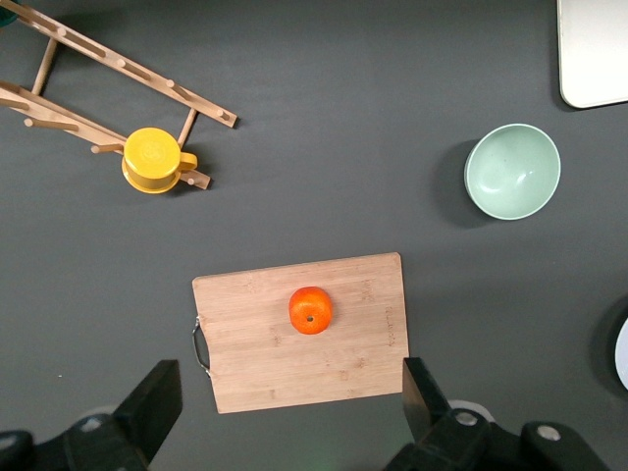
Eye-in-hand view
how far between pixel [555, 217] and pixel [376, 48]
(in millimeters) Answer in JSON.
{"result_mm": 385}
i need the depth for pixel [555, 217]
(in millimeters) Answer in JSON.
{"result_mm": 601}
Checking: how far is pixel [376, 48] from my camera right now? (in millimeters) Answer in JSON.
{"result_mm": 554}
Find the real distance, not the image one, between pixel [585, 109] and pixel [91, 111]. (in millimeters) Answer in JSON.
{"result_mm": 744}
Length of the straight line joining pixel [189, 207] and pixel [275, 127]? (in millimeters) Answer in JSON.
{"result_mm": 181}
